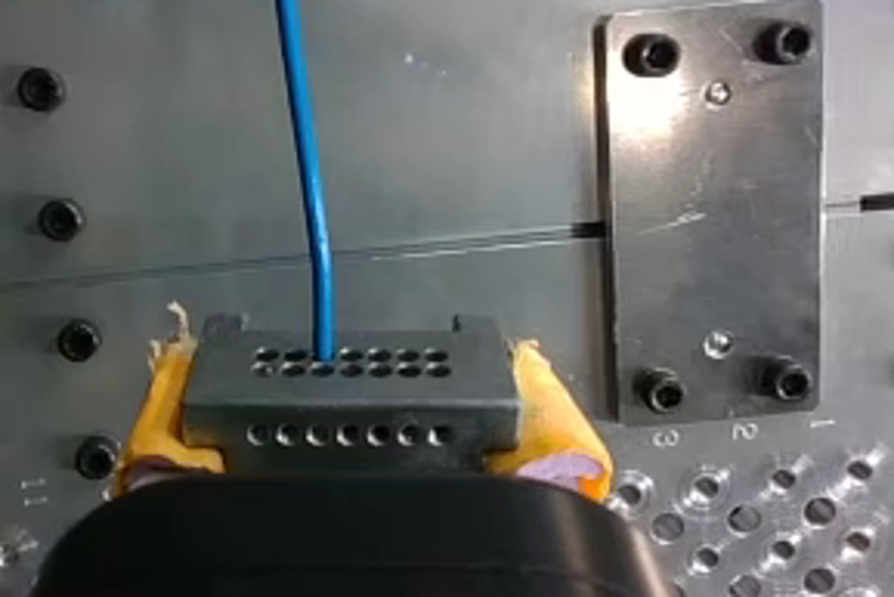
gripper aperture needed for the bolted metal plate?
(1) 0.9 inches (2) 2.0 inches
2
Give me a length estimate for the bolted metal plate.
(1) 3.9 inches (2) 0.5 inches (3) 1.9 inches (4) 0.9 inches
1
